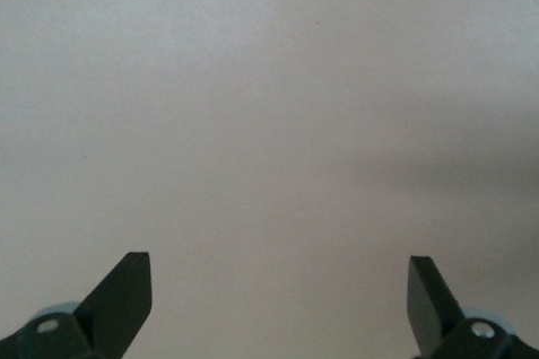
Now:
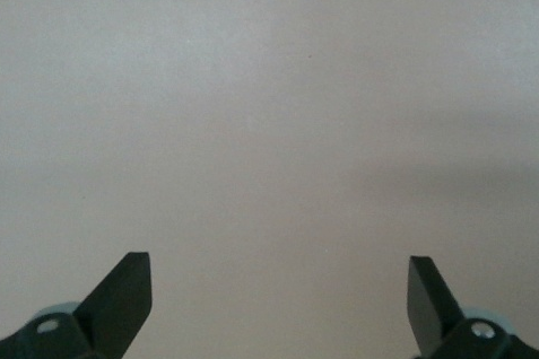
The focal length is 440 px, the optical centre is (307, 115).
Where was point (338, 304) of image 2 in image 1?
[335, 267]
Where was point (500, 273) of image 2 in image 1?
[493, 242]
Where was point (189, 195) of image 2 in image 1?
[192, 157]
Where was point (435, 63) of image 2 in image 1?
[442, 35]
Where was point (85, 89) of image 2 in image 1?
[89, 47]
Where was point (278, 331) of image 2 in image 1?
[276, 292]
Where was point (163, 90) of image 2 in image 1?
[168, 51]
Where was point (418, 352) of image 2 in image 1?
on the gripper
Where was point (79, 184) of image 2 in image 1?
[81, 143]
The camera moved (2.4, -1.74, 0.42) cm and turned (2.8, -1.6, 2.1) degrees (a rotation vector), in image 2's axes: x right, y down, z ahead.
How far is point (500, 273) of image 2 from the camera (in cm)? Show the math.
Match in image 1: (493, 242)
Lens distortion: small
With the camera's turn undone = (493, 242) rotated by (-2.8, 1.6, -2.1) degrees = (516, 260)
Disparity in x = 516 - 500 = 16 px
Pixels from centre = 516 - 307 = 209 px
Depth = (focal length × move right - pixels from centre × move ahead) / disparity = (440 × 2.4 - 209 × 0.42) / 16 = (1056 - 87.78) / 16 = 968.22 / 16 = 60.5 cm
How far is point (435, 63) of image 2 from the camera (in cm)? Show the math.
Match in image 1: (442, 35)
Lens distortion: small
With the camera's turn undone = (442, 35) rotated by (-2.8, 1.6, -2.1) degrees = (452, 51)
Disparity in x = 452 - 435 = 17 px
Pixels from centre = 452 - 307 = 145 px
Depth = (focal length × move right - pixels from centre × move ahead) / disparity = (440 × 2.4 - 145 × 0.42) / 17 = (1056 - 60.9) / 17 = 995.1 / 17 = 58.5 cm
